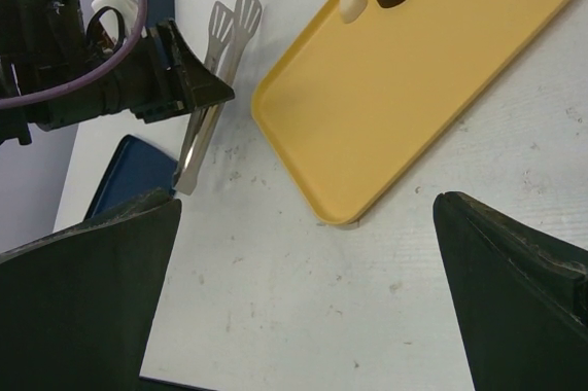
Is the yellow tray seen at 375,79 less than 8 inches from where the fingers end? Write 1 for yes and 0 for no. 0
